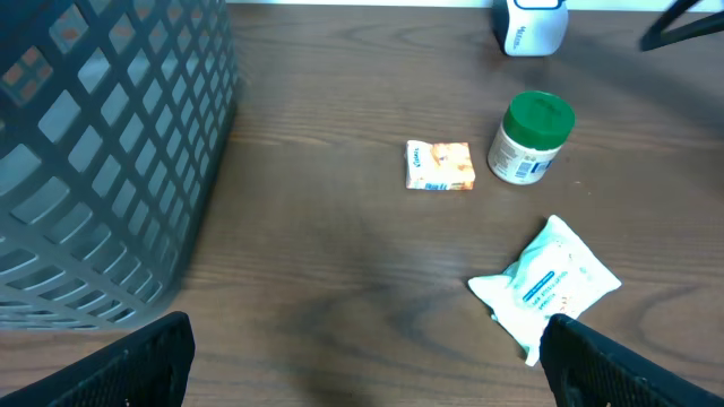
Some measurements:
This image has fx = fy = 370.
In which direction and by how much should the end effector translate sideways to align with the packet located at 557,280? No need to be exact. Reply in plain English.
Roughly 7 in to the right for the packet located at 557,280.
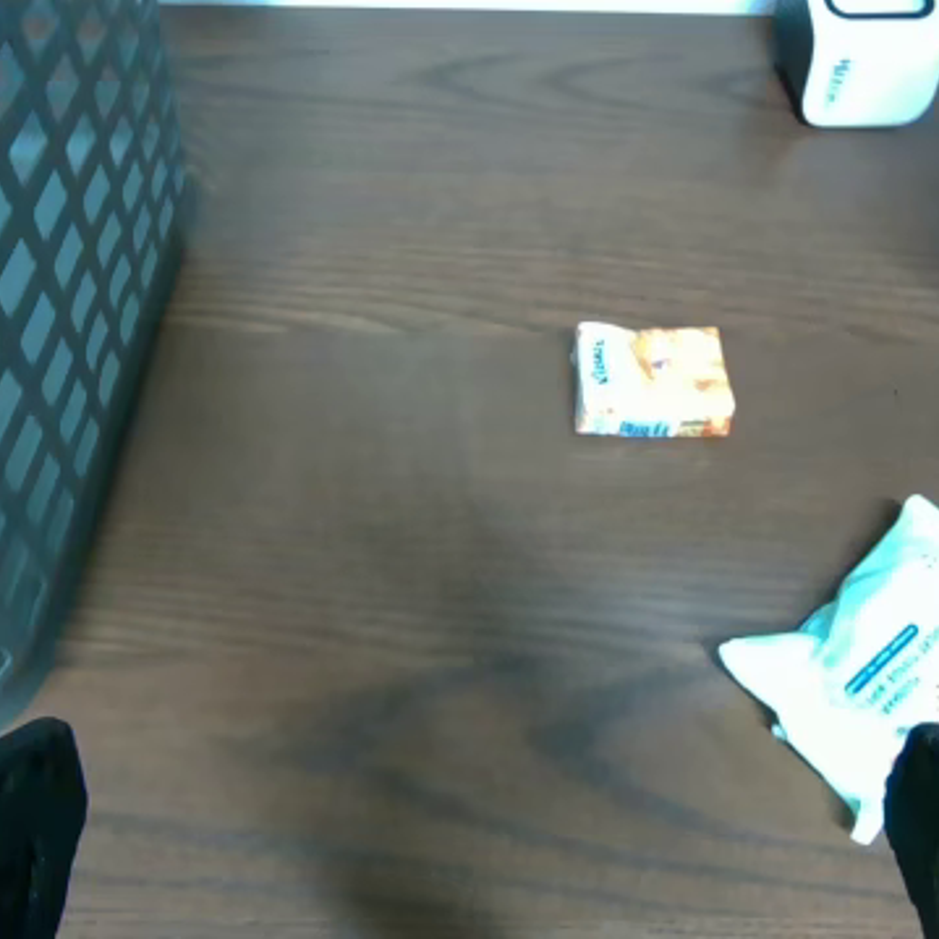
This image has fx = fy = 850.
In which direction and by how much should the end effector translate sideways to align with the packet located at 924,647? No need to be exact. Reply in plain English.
Roughly 7 in to the right for the packet located at 924,647.
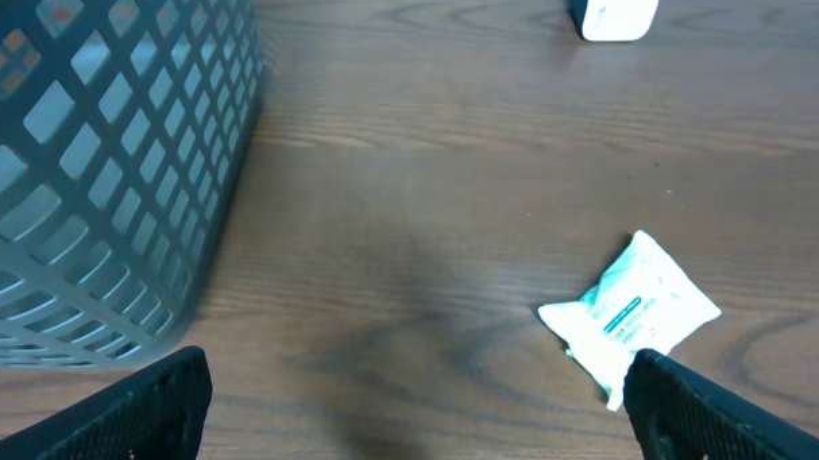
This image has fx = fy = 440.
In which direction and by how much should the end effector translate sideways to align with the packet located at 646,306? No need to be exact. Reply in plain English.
Roughly 7 in to the right for the packet located at 646,306.
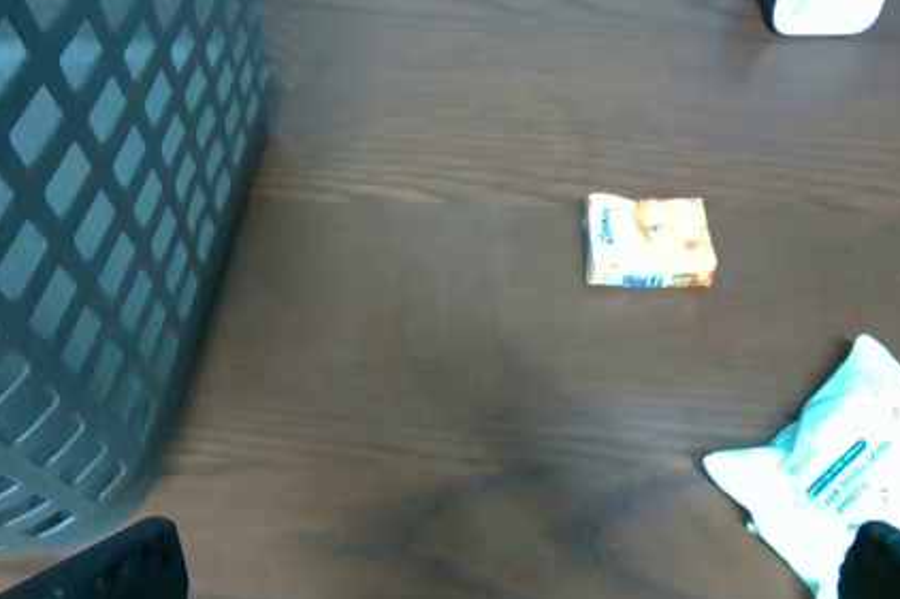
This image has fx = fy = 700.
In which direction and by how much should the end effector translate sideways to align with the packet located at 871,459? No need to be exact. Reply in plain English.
Roughly 7 in to the right for the packet located at 871,459.
